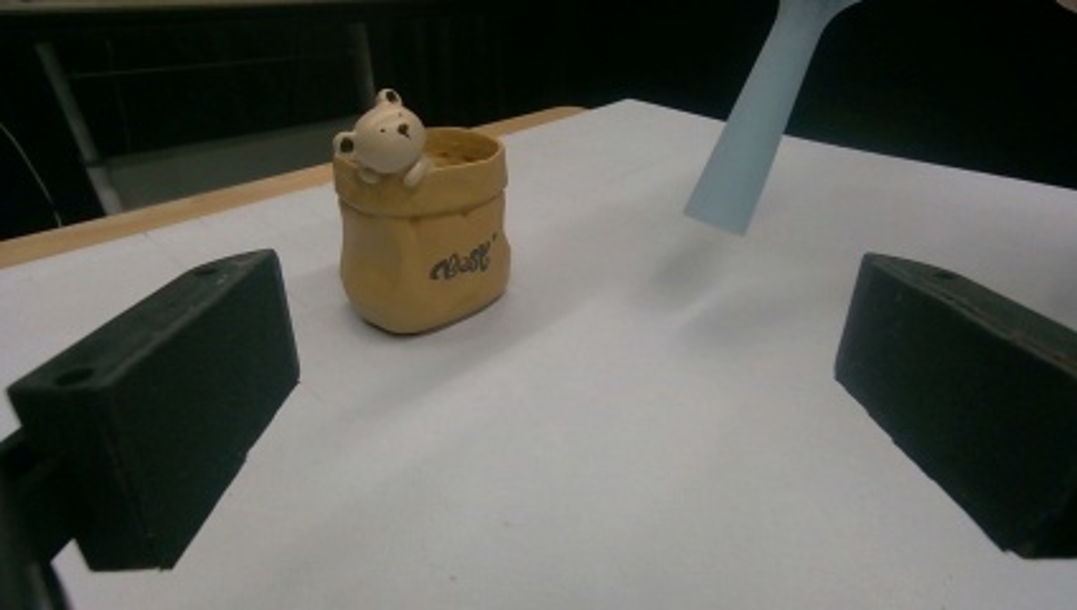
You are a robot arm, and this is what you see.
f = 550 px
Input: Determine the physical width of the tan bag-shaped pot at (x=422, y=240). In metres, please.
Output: I'd say 0.072m.
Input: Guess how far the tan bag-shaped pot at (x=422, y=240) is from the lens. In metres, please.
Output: Around 0.235m.
